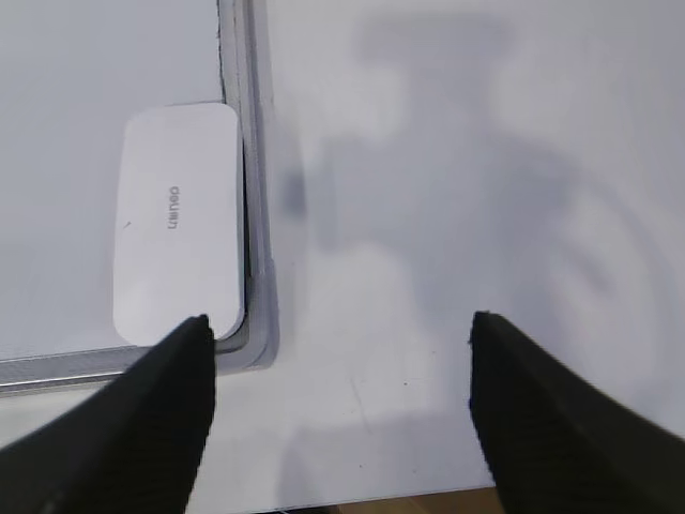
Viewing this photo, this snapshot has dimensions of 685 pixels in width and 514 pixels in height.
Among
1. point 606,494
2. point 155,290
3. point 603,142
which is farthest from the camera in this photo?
point 603,142

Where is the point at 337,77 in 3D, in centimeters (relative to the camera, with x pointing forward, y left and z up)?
(31.8, 0.4, 9.7)

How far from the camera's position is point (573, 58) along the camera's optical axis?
323 mm

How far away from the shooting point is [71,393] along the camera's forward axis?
25.7cm

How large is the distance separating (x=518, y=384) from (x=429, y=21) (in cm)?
29.1

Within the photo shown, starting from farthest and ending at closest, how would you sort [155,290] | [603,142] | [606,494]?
[603,142] → [155,290] → [606,494]

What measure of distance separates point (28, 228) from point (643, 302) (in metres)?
0.328

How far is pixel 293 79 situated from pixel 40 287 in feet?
0.596

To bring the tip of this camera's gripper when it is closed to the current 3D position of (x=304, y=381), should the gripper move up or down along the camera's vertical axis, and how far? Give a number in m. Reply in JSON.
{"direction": "down", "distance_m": 0.046}

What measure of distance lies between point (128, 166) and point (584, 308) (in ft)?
0.809

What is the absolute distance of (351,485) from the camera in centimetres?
24.6

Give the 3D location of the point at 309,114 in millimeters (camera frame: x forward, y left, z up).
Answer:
(310, 21, 73)

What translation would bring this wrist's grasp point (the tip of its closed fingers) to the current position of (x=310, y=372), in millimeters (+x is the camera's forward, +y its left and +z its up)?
(141, 16, -42)

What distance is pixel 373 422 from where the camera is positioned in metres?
0.255

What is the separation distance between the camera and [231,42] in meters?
0.326

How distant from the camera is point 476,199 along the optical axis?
292 mm

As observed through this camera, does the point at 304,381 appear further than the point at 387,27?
No

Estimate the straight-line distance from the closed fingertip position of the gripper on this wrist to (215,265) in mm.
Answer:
140

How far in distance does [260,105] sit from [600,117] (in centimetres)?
20.0

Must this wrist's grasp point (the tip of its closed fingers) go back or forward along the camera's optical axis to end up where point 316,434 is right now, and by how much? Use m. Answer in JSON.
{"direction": "forward", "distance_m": 0.131}

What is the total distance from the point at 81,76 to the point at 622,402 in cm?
35.3

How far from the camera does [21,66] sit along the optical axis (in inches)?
12.90

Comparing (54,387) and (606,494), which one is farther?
(54,387)

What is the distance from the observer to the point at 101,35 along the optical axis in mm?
334

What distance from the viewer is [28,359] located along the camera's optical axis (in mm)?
256

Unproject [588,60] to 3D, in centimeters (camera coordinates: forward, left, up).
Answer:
(32.2, -14.8, 10.8)
